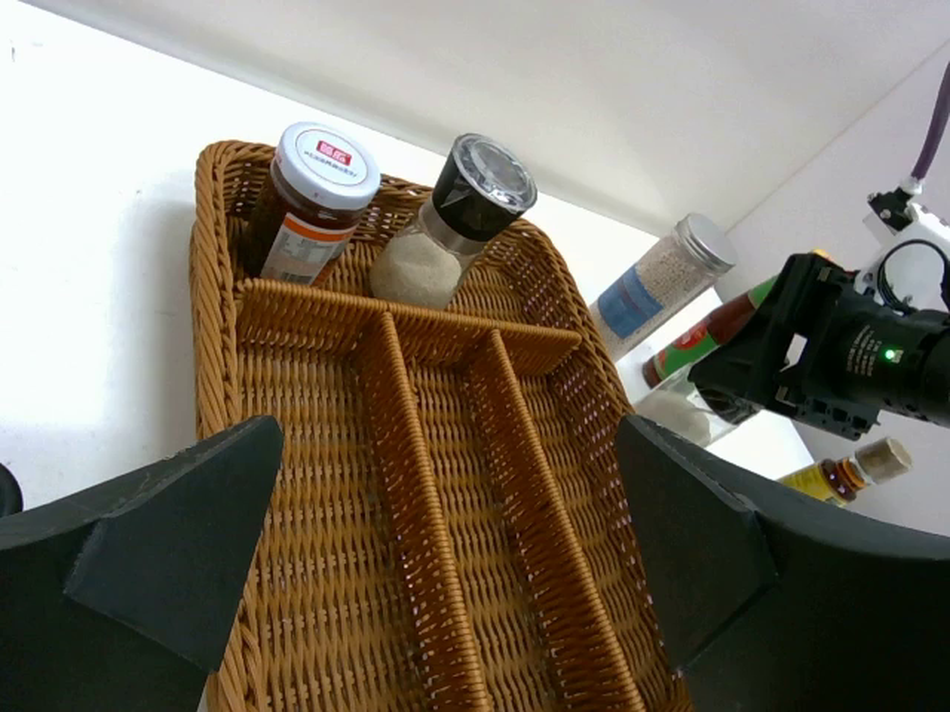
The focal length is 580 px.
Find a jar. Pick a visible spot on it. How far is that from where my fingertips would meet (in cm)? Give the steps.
Where the fingertips would meet: at (445, 428), depth: about 14.9 cm
Jar: at (321, 184), depth: about 32.1 cm
Ahead = object depth - fingertip depth = 32.1 - 14.9 = 17.2 cm
Right of the fingertips: about -7.5 cm
Down from the fingertips: about -11.6 cm
Straight-line distance = sqrt(ahead^2 + right^2 + down^2) = sqrt(17.2^2 + (-7.5)^2 + (-11.6)^2) = 22.1 cm
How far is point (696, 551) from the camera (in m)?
0.099
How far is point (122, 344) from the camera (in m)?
0.317
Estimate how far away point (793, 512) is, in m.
0.081
